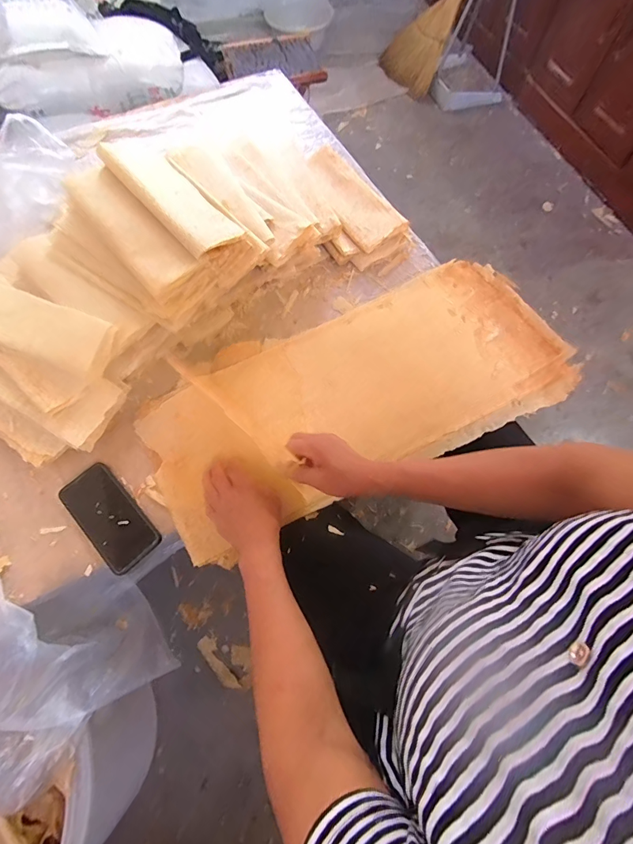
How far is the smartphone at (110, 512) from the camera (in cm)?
59.0
